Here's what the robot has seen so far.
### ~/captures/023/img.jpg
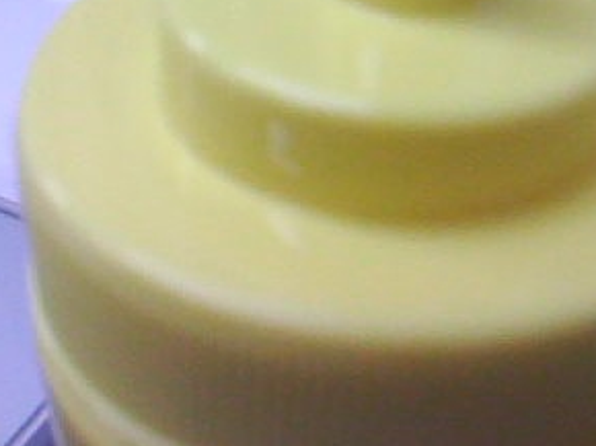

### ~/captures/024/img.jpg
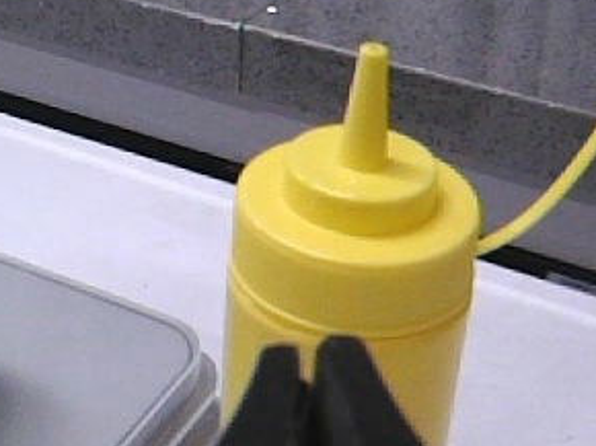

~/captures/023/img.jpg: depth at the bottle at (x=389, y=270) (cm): 6.5
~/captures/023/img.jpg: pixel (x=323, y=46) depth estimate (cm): 6.9
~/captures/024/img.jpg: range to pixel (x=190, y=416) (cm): 38.7
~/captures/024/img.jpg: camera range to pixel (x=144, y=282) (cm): 49.0
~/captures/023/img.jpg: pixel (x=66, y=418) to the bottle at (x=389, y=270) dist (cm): 3.9
